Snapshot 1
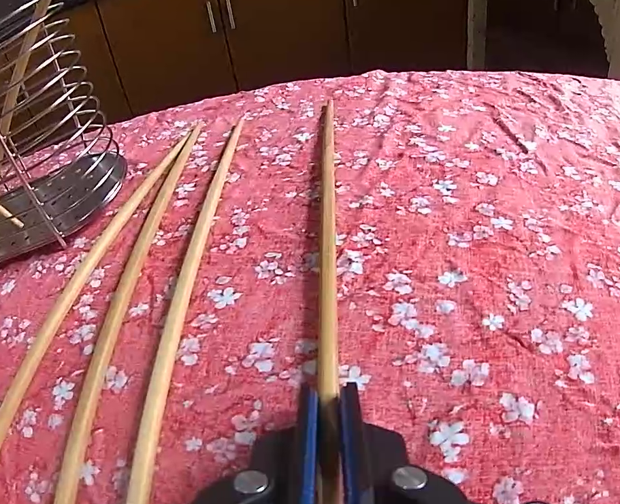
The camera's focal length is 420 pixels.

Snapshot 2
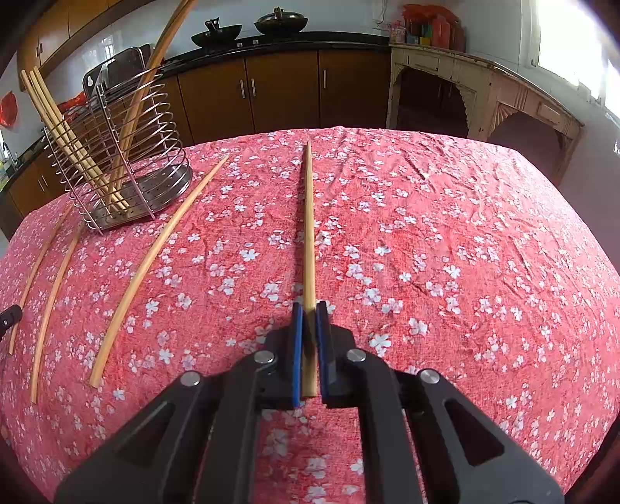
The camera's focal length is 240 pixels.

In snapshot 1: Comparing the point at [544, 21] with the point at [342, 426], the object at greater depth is the point at [544, 21].
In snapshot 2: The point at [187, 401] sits 0.055 metres from the camera.
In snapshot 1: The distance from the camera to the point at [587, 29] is 1.048 metres.
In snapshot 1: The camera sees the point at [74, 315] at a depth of 0.169 metres.
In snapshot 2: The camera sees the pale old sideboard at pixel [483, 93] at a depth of 0.428 metres.
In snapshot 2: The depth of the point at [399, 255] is 0.154 metres.
